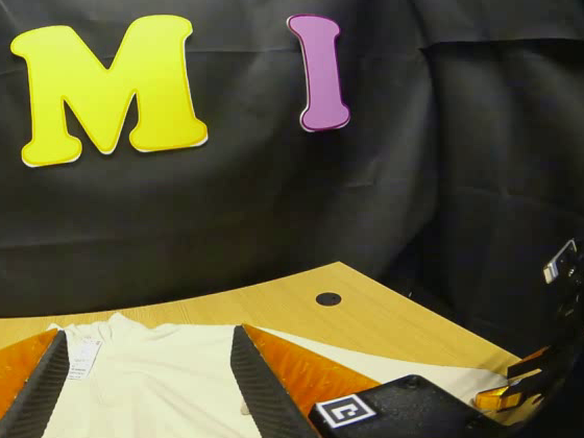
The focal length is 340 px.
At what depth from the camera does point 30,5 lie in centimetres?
34.6

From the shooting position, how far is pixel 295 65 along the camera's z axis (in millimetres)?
610

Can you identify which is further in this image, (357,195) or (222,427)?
(357,195)

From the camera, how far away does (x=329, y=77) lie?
660mm

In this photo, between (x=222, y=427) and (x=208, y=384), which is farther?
(x=208, y=384)

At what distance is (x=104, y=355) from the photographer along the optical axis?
39.9cm

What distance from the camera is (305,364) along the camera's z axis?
0.12 meters

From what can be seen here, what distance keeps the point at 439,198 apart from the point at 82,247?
0.92m

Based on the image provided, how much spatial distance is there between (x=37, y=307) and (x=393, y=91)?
997 millimetres

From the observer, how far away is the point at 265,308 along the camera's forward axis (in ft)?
2.03

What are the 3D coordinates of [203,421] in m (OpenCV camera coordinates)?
(-0.068, 0.255, 0.300)

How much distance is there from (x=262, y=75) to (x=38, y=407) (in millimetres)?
649

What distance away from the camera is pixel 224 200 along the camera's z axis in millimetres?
624

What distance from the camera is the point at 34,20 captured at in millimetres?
359

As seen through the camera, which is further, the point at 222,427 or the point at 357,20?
the point at 357,20

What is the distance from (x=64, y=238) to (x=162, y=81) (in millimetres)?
370

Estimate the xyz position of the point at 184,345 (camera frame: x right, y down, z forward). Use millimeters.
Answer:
(-145, 219, 450)

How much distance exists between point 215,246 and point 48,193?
0.34 metres

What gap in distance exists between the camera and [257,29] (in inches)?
22.46

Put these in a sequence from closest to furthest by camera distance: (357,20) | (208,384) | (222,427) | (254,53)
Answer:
(222,427) → (208,384) → (254,53) → (357,20)

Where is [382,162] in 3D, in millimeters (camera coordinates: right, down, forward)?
(237, -151, 818)

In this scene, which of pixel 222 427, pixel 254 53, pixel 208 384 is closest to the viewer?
pixel 222 427

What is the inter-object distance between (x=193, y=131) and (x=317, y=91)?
0.28m
